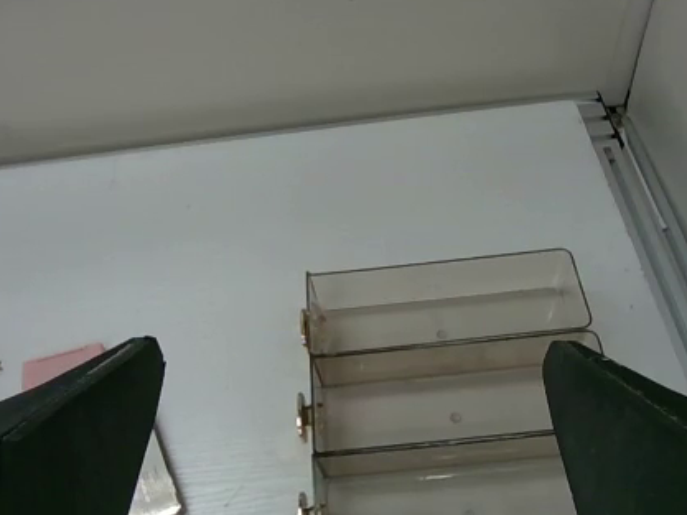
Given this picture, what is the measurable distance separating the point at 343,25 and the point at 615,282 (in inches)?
14.63

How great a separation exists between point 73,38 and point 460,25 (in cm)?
40.0

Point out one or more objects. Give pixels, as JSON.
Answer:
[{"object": "clear acrylic tiered box", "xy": [445, 413]}]

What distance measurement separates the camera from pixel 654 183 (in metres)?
0.686

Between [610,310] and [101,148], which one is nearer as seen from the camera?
[610,310]

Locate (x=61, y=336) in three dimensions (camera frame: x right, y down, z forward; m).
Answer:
(-0.269, 0.076, 0.619)

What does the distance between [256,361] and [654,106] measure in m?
0.500

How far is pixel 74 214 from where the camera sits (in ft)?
2.319

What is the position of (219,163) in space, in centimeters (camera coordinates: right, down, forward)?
(-13.9, -10.5, 73.1)

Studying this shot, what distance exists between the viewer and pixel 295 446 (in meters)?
0.535

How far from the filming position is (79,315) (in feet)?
2.070

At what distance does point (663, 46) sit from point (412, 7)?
262 mm

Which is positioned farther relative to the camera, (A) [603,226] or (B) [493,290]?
(A) [603,226]

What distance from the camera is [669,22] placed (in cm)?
64.3

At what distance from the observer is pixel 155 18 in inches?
25.65

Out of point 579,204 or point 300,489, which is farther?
point 579,204

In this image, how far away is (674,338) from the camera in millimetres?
559

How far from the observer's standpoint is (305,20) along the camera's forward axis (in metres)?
0.667
